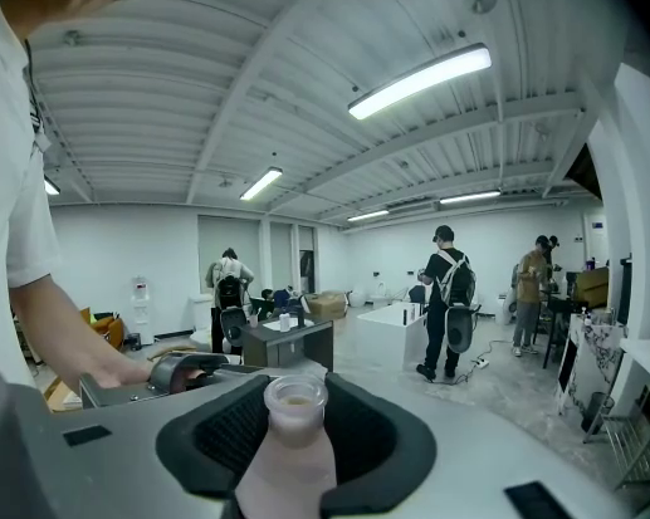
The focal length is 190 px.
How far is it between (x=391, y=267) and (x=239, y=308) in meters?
4.82

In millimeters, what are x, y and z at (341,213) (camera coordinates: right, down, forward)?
(464, -1296, 5315)

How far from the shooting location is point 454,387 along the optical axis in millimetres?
1597

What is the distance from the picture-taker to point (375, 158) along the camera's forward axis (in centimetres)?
259.6

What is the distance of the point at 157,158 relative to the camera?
1.94m

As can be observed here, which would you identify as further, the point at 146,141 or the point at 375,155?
the point at 375,155

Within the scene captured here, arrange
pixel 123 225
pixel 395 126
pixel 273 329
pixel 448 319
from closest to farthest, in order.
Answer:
pixel 273 329, pixel 448 319, pixel 395 126, pixel 123 225

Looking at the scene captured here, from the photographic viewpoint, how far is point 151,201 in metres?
2.74

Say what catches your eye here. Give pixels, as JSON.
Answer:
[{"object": "small pinkish bottle", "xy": [291, 466]}]

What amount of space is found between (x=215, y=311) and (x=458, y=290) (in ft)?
9.01

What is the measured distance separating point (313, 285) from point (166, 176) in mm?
4643

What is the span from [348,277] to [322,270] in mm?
1171

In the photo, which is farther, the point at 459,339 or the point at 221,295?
the point at 221,295

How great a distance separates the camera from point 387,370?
2.12 metres

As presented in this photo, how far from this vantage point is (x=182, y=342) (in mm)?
2738

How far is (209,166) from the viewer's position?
2.52 meters

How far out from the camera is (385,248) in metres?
5.95

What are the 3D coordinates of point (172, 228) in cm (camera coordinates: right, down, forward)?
(-309.3, -73.6, 319.0)
